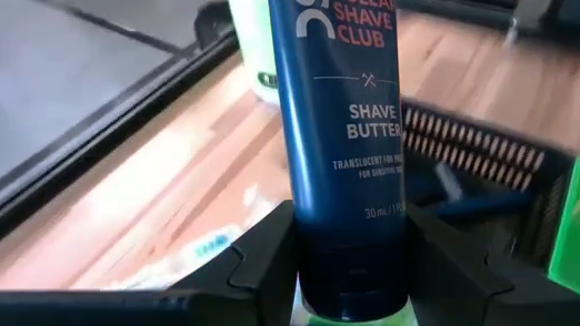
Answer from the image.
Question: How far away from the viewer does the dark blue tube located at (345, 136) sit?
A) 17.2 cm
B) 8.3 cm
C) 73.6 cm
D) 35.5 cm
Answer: B

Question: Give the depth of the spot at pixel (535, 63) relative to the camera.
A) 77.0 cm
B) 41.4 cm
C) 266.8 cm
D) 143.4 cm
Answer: B

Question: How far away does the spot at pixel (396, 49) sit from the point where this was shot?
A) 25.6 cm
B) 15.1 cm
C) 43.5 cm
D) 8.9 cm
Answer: D

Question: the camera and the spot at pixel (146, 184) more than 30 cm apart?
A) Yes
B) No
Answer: A

